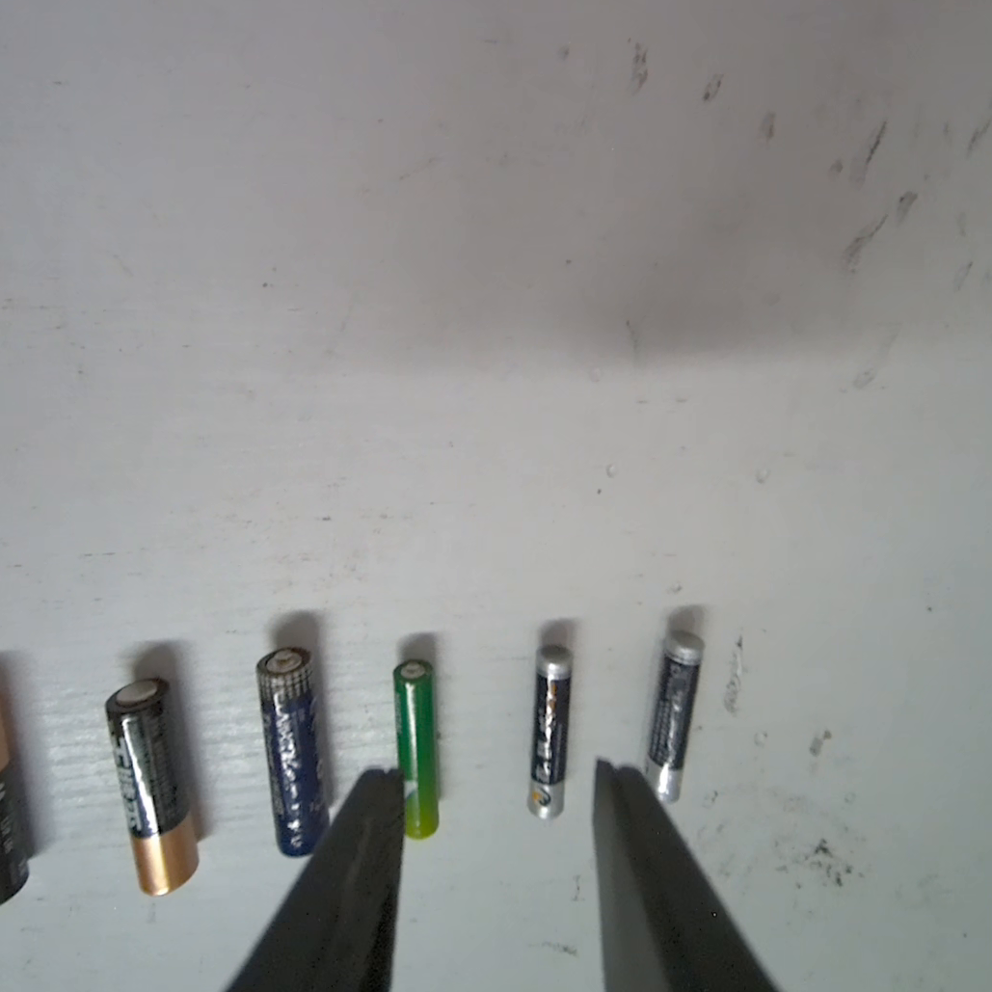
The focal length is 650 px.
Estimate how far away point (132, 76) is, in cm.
13.9
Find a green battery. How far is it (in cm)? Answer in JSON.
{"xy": [417, 747], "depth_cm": 16.4}
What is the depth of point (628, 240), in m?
0.155
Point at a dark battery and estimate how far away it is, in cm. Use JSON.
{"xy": [289, 711], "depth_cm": 15.5}
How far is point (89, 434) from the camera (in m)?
0.151
